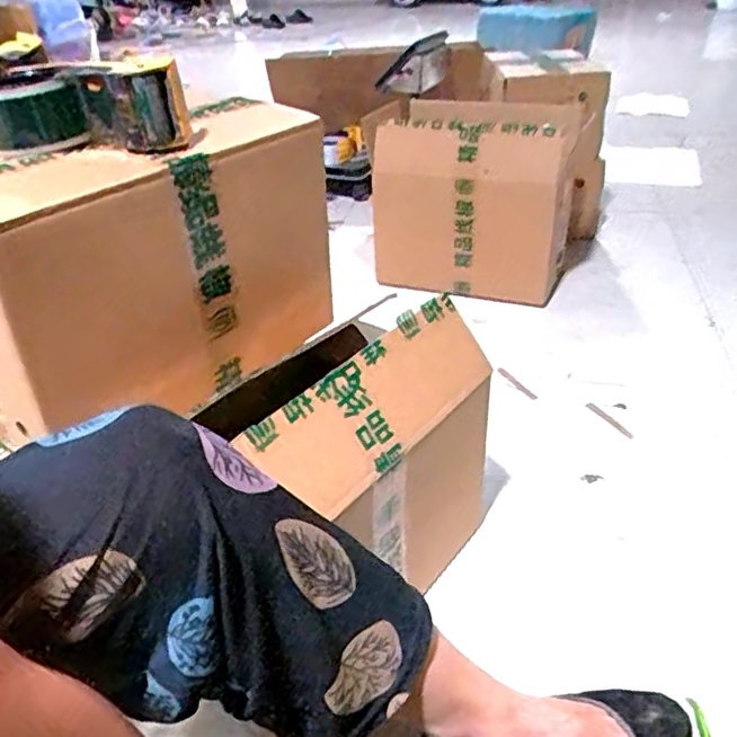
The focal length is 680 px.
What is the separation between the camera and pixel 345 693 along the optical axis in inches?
16.78

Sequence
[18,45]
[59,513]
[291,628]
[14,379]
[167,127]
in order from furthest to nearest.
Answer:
1. [18,45]
2. [167,127]
3. [14,379]
4. [291,628]
5. [59,513]

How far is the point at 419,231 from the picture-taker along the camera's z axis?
133.4 cm

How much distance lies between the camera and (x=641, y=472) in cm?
94.3

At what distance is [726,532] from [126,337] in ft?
2.788

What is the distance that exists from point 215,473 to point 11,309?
0.241 metres

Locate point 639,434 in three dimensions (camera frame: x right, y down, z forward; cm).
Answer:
(39.3, 9.6, 98.4)

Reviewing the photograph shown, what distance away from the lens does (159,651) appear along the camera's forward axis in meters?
0.355

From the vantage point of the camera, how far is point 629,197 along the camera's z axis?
195.1 cm

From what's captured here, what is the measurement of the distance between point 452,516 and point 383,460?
0.970 feet

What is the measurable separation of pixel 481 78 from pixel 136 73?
1.303 m

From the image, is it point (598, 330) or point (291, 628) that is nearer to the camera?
point (291, 628)

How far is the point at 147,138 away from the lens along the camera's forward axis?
560mm

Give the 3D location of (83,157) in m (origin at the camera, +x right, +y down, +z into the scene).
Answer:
(-0.236, -0.175, 0.562)

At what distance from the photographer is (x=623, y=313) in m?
1.399

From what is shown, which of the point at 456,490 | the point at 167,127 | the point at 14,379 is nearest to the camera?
the point at 14,379

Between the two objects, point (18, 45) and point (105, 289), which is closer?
point (105, 289)

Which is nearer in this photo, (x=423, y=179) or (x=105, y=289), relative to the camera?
(x=105, y=289)

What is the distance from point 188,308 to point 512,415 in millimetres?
599

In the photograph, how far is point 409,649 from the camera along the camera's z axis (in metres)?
0.467

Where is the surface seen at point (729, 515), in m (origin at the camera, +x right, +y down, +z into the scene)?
(0.513, 0.209, 0.964)

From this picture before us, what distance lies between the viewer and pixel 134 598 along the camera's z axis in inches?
13.08

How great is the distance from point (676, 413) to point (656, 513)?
0.502ft
